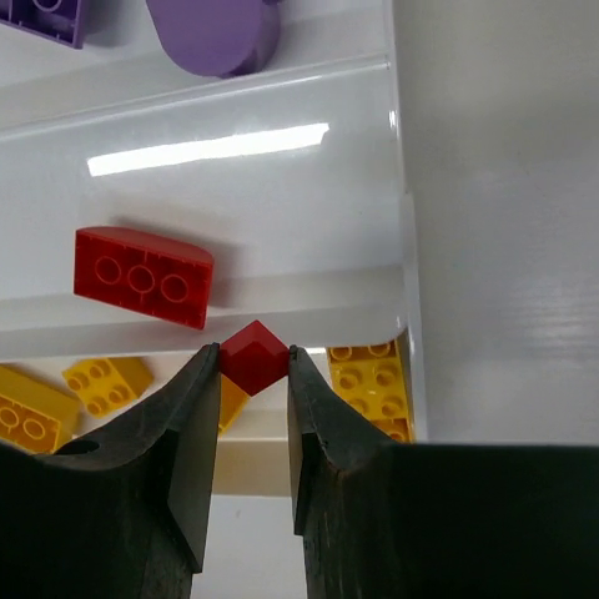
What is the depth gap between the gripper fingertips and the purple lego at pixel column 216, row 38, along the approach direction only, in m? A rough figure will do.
0.09 m.
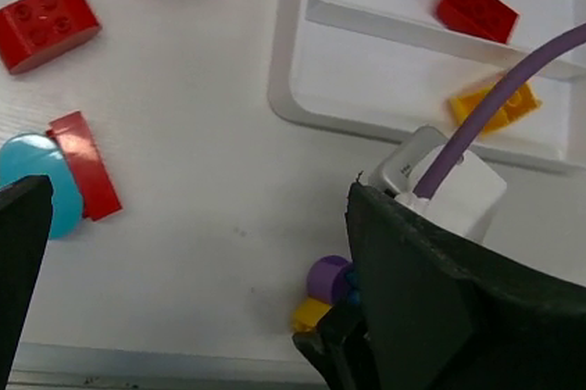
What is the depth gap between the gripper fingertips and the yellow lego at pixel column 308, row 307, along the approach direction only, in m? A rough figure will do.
0.05 m.
